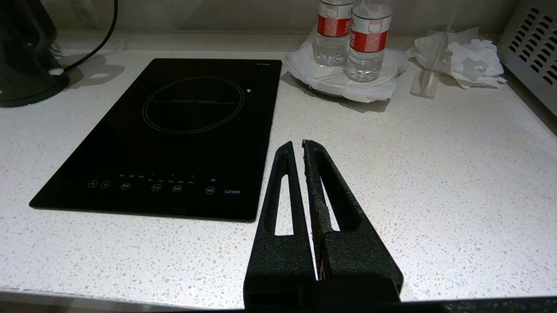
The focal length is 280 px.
i need the depth for the spot at pixel [74, 236]
Give it in cm.
34
Say the depth of the spot at pixel [255, 175]. Give it in cm.
40
What distance is the spot at pixel [293, 85] from the camera at (cm)?
57
Is the spot at pixel [31, 178] more than 70 cm from where the picture was taken?
nope
How distant is the spot at pixel [293, 85] from the spot at pixel [74, 236] (cm)?
44
is the spot at pixel [244, 19] more distant from the lens than the spot at pixel [259, 112]
yep
